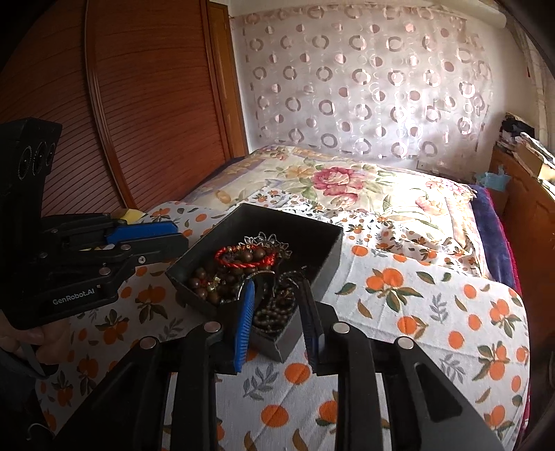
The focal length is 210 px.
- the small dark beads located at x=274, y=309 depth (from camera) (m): 0.197
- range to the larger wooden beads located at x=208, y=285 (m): 0.201
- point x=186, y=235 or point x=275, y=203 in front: point x=186, y=235
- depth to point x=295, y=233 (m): 0.232
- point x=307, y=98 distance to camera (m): 1.644
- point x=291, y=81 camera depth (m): 1.601
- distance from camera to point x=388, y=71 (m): 1.167
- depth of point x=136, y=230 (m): 0.141
